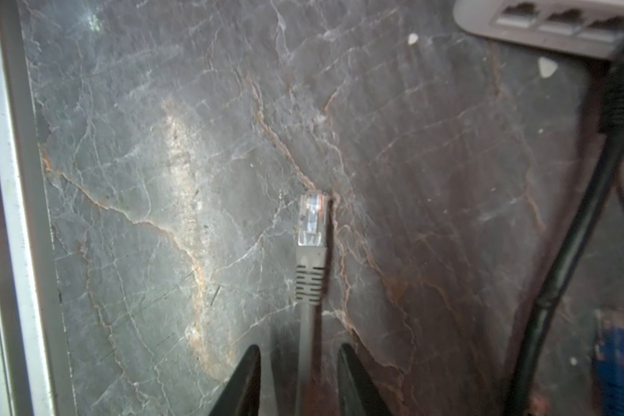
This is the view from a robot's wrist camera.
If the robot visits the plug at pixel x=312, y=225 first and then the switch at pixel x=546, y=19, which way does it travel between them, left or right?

right

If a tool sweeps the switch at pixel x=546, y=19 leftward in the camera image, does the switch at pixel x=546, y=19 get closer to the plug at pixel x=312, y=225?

yes

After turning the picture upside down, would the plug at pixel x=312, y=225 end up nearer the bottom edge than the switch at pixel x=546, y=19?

no

